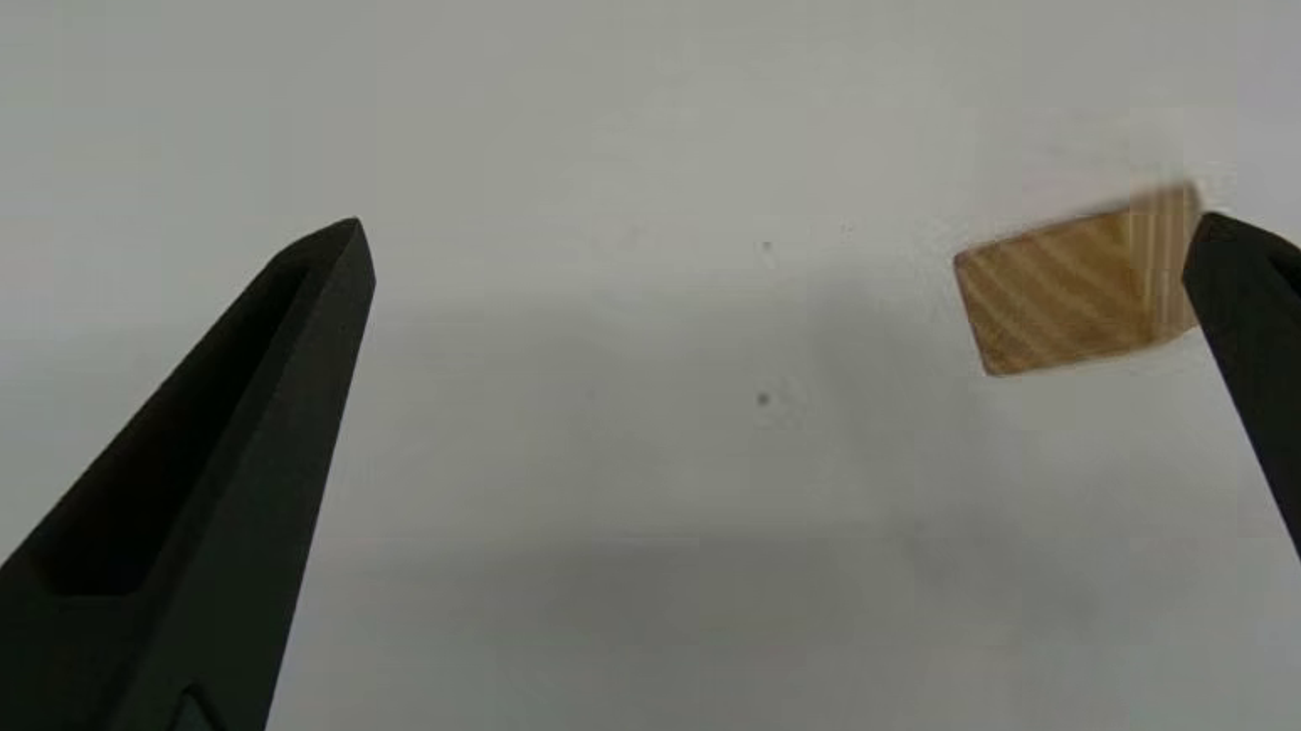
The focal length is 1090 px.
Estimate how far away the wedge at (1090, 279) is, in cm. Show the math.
Real size ~ 2.9 cm
Endpoints: (1070, 217), (1116, 357)
Size in the image = sqrt((1116 - 1070)**2 + (357 - 217)**2) = 147 px
Depth = focal length * real size / size in the image = 1090 * 2.9 / 147 = 21.5 cm
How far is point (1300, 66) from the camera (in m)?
0.207
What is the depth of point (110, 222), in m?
0.211
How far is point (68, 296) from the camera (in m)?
0.212
